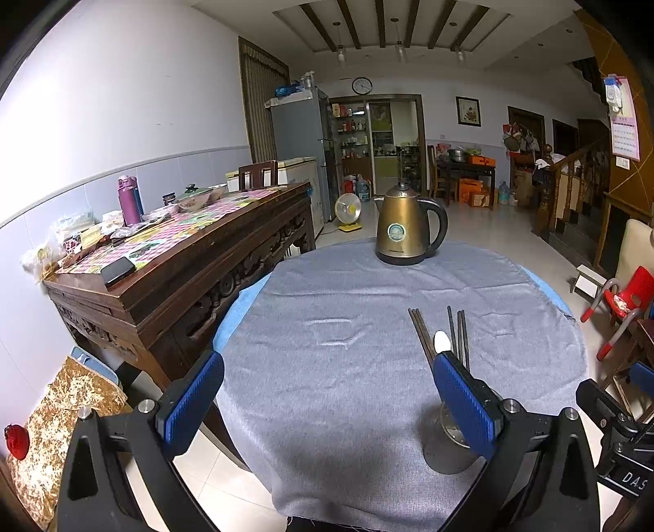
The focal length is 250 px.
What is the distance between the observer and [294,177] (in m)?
1.903

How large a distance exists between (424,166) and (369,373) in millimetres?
4408

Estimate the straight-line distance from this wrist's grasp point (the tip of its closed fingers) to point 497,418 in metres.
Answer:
0.092

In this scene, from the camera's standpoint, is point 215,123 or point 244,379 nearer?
point 244,379

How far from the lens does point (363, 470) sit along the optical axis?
23.4 centimetres

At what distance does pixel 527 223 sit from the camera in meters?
2.608

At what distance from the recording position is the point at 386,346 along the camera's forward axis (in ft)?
1.364

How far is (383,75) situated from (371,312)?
4484mm

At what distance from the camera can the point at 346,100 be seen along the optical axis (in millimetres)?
3512

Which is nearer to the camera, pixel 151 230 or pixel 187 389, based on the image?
pixel 187 389

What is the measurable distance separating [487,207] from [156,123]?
14.479ft

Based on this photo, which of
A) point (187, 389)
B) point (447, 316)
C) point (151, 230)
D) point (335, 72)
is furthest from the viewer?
point (335, 72)

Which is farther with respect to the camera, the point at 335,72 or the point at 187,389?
the point at 335,72

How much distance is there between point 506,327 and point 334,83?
4.583m

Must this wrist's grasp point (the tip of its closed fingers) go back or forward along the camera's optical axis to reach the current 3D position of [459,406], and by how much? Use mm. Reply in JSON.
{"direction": "back", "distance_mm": 47}

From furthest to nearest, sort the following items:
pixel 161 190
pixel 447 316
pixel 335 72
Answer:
pixel 335 72 > pixel 161 190 > pixel 447 316

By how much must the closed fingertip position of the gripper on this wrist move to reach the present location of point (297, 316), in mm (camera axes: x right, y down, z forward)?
(-61, 40, 390)

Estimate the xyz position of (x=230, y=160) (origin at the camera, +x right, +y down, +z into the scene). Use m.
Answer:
(-0.947, -1.184, 2.136)

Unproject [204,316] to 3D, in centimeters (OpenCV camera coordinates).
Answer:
(-27.1, 7.9, 50.7)

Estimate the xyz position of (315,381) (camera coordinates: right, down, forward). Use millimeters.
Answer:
(-17, 156, 368)

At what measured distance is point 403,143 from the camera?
3850mm

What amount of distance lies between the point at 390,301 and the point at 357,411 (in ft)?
0.905

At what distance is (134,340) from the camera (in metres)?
0.341

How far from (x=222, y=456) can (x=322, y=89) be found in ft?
15.975

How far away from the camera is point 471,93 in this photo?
2842 millimetres

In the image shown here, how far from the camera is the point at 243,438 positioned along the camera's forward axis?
284mm

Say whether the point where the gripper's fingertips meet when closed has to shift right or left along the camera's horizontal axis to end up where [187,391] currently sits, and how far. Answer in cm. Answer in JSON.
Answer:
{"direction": "left", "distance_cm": 5.3}
